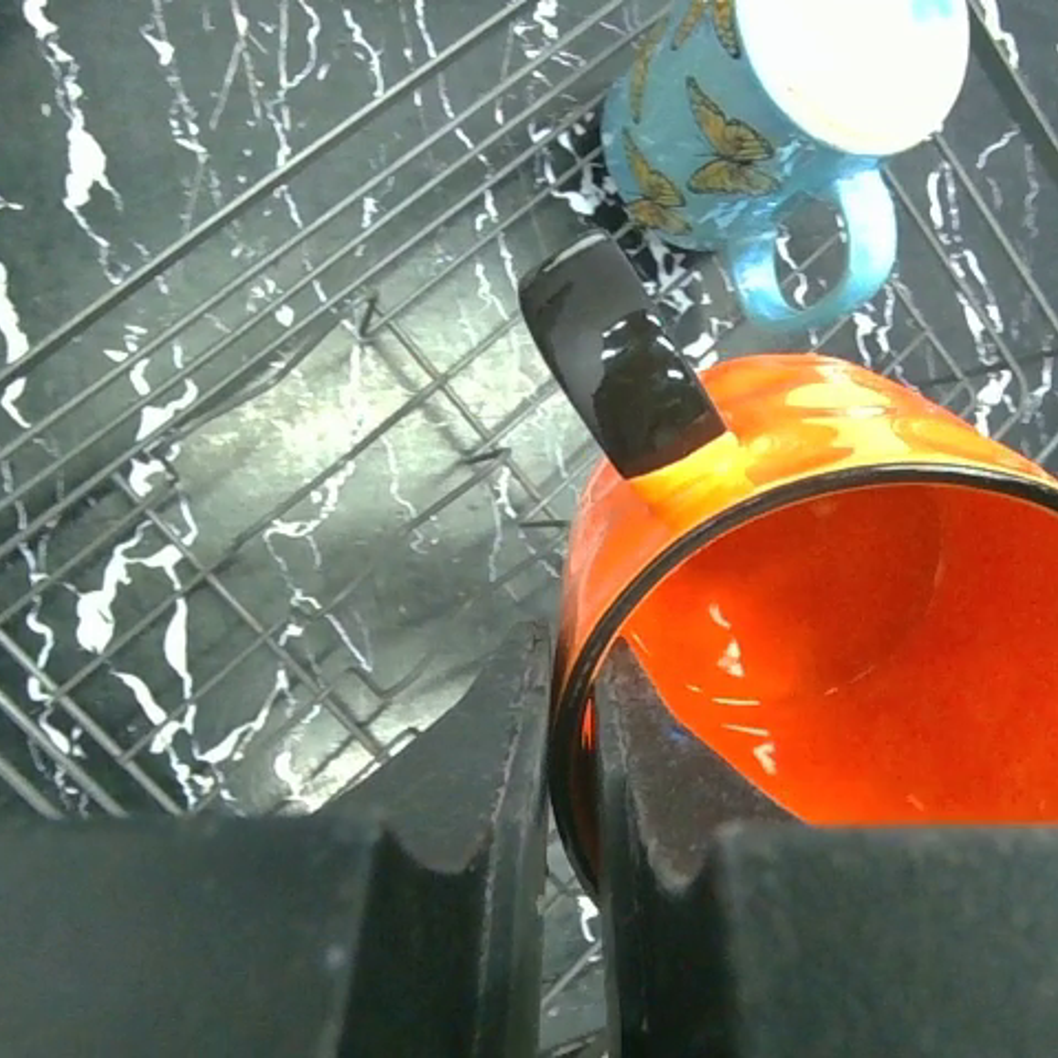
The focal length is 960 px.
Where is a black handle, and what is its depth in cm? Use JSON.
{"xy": [613, 358], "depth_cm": 11.6}
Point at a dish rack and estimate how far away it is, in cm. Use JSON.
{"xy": [139, 605], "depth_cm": 34.2}
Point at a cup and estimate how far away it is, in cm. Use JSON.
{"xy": [776, 93], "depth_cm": 27.8}
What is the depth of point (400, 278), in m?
0.375
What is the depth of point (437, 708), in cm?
37.6
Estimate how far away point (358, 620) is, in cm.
36.8
